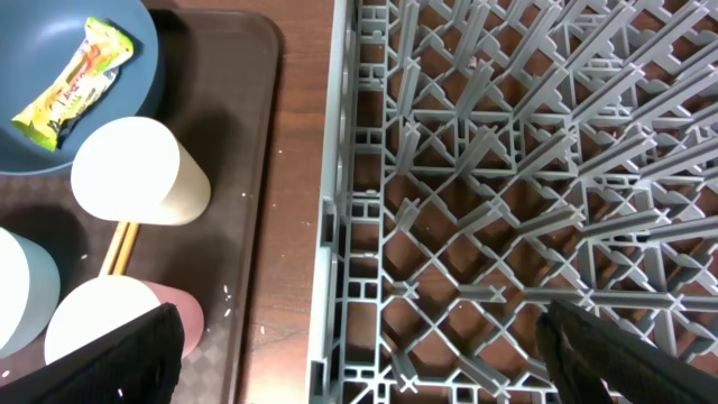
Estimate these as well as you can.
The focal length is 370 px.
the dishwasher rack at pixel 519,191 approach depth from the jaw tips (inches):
8.9
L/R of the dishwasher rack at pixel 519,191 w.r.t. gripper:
right
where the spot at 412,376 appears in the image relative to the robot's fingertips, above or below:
below
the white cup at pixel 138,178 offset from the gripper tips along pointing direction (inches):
6.3
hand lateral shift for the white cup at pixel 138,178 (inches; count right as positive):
-5.9
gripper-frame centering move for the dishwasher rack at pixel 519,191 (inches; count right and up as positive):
(5.7, -2.2)
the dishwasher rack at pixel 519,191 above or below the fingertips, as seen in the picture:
above
